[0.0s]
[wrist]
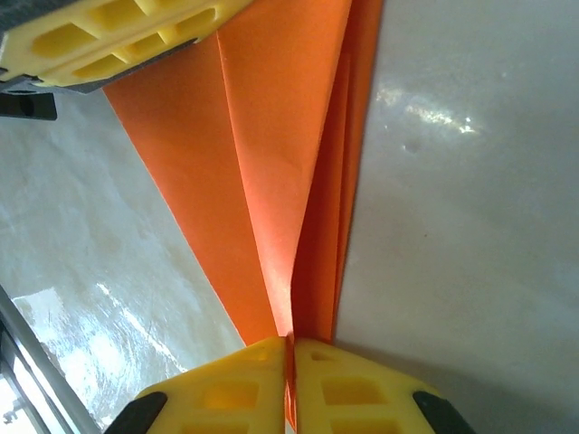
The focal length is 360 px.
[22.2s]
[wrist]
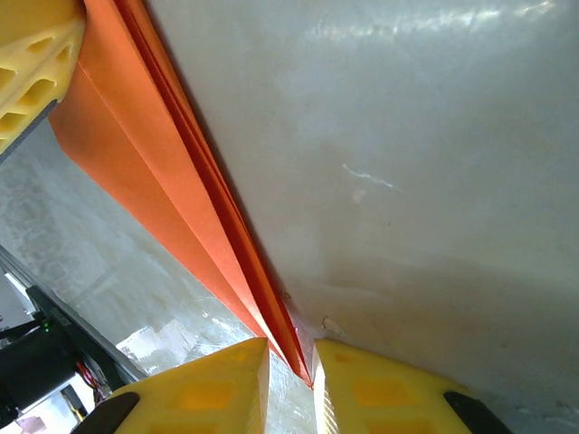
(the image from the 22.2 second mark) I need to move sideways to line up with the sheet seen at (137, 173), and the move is 2 inches to the left.
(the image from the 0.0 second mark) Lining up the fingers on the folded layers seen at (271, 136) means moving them 0 inches to the left and 2 inches up.
